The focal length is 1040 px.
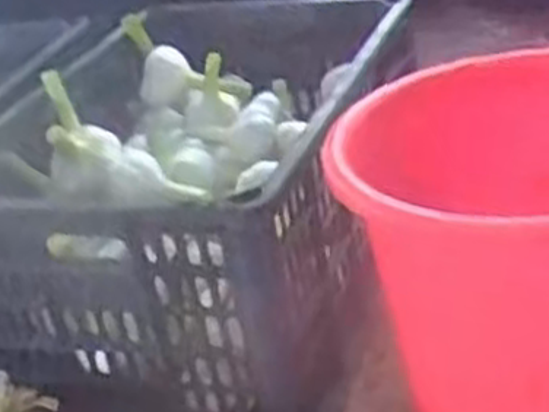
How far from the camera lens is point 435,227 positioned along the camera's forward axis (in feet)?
1.971

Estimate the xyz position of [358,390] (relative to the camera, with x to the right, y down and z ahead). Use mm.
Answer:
(69, 151, 848)

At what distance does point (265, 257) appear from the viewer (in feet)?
2.361

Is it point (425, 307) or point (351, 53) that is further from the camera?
point (351, 53)

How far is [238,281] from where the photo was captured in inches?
28.43

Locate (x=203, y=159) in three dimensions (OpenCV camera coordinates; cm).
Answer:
(-6.1, -4.0, 91.5)

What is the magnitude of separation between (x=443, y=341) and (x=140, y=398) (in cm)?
25.4

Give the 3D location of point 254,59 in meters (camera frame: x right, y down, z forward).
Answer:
(-0.021, -0.160, 1.133)

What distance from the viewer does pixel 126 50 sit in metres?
0.986

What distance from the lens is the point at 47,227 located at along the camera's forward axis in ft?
2.463

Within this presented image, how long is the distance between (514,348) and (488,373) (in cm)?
3.5

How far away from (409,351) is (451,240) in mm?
133

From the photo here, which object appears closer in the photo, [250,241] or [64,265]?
[250,241]

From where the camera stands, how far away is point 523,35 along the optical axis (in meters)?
1.746

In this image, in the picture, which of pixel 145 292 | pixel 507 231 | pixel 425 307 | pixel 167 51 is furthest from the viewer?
pixel 167 51

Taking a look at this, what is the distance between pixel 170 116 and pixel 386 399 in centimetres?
34.0

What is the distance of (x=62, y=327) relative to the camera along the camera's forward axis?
2.649 ft

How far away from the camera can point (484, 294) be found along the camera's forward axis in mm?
643

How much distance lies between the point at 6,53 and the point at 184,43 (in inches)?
7.87

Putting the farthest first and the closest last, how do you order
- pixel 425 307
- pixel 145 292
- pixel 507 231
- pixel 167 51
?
pixel 167 51, pixel 145 292, pixel 425 307, pixel 507 231

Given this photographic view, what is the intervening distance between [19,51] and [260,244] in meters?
0.584

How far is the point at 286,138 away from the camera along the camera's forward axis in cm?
89.0

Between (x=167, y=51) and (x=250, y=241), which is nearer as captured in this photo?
(x=250, y=241)
